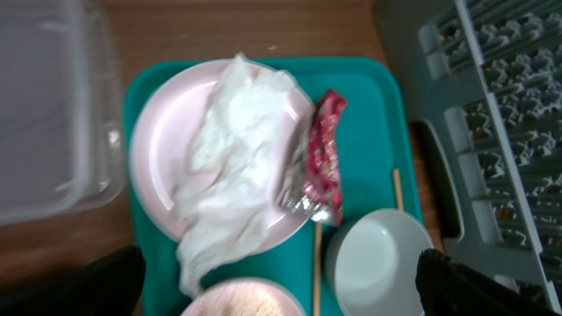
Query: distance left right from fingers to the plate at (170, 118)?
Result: Left: 10.4 cm
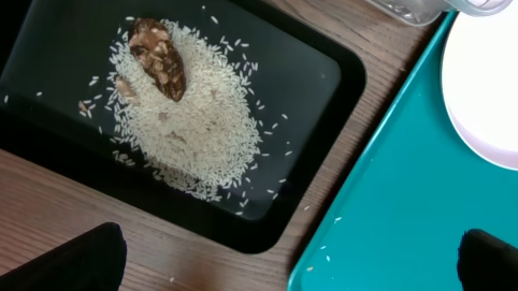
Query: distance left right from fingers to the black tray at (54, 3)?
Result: Left: 18.6 cm
